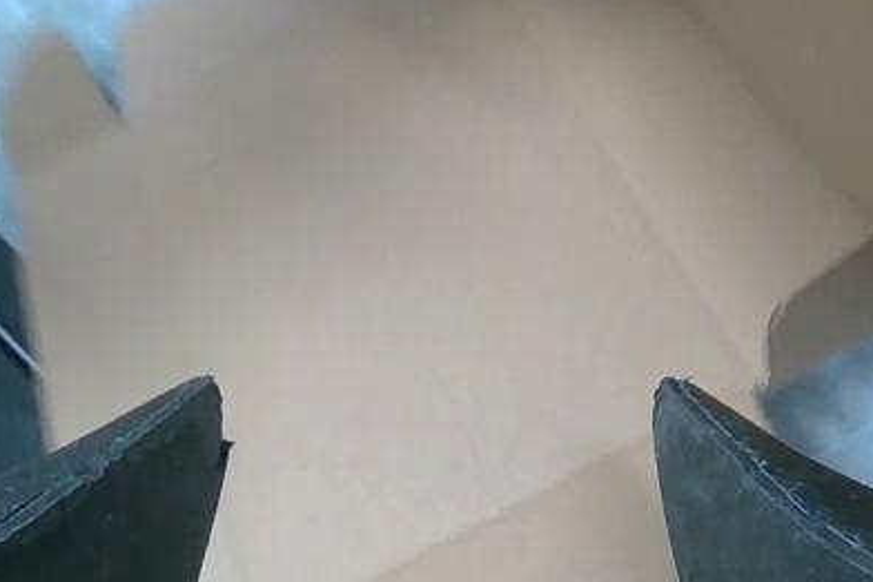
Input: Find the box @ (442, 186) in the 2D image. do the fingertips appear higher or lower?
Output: The fingertips are lower in the 2D image.
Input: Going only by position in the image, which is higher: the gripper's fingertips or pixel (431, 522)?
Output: The gripper's fingertips are higher in the image.
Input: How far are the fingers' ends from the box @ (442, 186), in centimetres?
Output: It's 22.5 cm.
